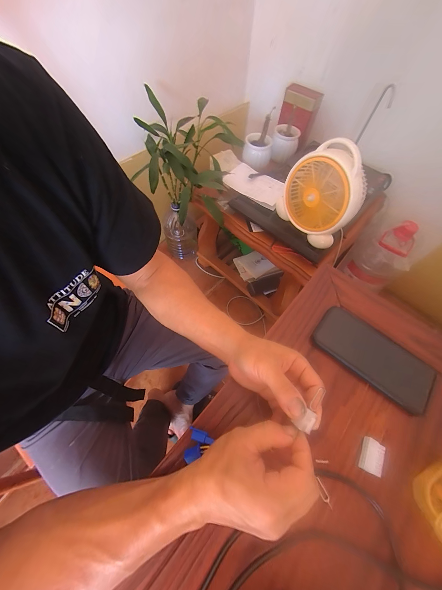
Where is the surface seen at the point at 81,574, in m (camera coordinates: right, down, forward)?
(-0.112, 0.225, 0.178)

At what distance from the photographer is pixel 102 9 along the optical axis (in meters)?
0.61

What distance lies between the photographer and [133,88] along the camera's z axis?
718 millimetres

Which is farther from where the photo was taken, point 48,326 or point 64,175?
point 48,326

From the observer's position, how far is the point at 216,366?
613mm

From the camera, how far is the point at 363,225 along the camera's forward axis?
870 mm

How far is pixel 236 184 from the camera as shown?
2.421 feet

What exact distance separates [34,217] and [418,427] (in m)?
0.49

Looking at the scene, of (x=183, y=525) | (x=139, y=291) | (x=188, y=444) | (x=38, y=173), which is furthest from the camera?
(x=139, y=291)

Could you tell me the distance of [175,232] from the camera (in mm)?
1067

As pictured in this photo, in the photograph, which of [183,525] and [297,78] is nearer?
[183,525]

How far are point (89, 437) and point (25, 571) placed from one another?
286 mm

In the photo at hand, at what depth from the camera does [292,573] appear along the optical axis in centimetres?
21.9

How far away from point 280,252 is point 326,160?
27.3cm

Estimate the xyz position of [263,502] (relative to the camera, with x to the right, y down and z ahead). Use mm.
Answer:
(33, 161, 171)

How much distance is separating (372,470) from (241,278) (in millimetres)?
886

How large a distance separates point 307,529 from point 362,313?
0.964ft

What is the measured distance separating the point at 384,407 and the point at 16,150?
0.47 meters

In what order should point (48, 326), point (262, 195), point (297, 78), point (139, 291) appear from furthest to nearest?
point (297, 78) > point (262, 195) > point (139, 291) > point (48, 326)

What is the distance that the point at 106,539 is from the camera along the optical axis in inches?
7.38

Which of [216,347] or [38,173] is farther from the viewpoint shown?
[216,347]

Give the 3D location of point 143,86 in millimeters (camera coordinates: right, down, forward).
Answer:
(-252, -673, 713)

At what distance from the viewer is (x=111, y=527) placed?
0.627 ft
